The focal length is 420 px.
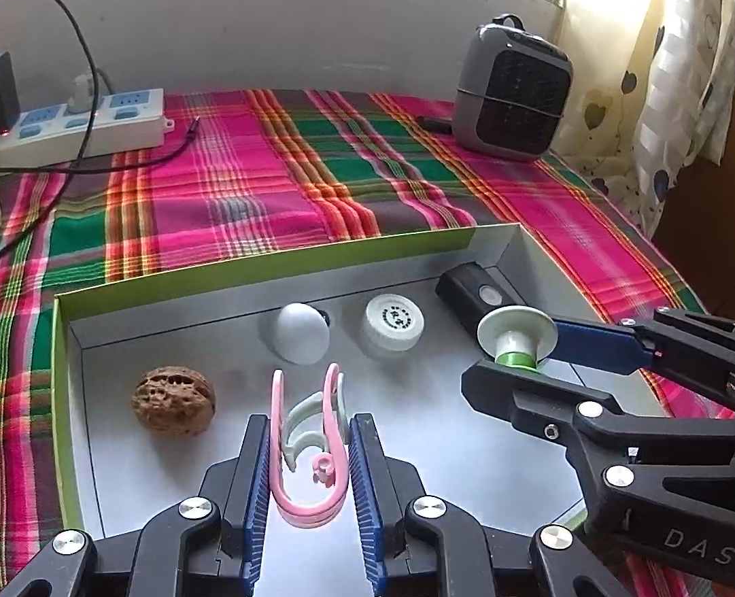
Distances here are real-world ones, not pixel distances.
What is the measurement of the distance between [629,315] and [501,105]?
0.712 ft

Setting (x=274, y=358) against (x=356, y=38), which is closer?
(x=274, y=358)

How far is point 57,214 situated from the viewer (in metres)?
0.204

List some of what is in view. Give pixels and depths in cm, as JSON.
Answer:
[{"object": "walnut", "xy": [175, 403], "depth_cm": 12.4}, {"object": "grey heater", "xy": [509, 94], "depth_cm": 34.4}, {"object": "white round cap", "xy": [392, 325], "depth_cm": 17.7}, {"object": "shallow green-rimmed tray", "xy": [68, 389], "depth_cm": 11.8}, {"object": "white knob", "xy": [302, 333], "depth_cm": 16.2}, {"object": "power strip", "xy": [77, 124], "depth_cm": 24.1}]

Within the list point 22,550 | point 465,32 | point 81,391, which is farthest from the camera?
point 465,32

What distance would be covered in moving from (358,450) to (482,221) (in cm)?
23.6

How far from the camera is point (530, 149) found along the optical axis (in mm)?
389

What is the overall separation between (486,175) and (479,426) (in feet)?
0.838

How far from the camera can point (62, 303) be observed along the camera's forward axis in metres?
0.129

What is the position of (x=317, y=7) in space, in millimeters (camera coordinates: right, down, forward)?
(-47, -360, 424)

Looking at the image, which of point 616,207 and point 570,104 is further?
point 570,104

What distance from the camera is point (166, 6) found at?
0.344 metres

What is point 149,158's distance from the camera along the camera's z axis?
266mm

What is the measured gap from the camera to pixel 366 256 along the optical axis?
0.194 metres

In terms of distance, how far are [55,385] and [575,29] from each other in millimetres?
781

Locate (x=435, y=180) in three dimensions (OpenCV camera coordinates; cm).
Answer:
(5.6, -9.5, 32.7)

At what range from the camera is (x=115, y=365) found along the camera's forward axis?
14.9 centimetres

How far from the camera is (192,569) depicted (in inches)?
2.35
